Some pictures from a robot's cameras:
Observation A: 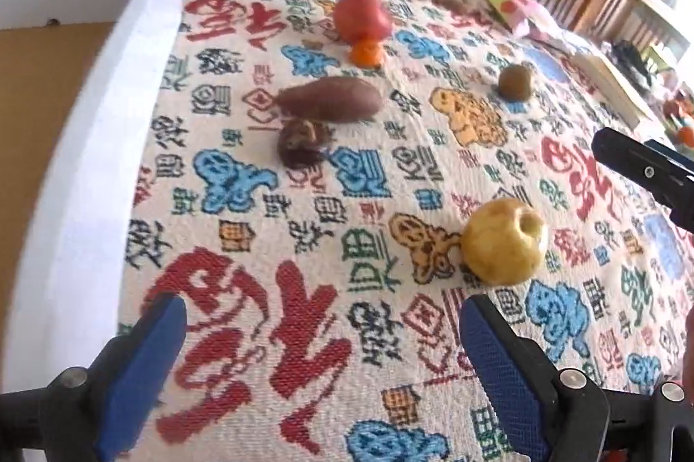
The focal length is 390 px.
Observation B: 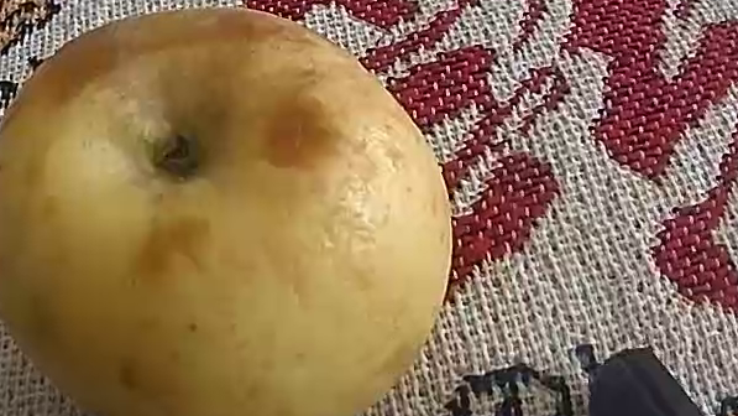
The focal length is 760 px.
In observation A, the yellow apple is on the right.
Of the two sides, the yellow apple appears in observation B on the left.
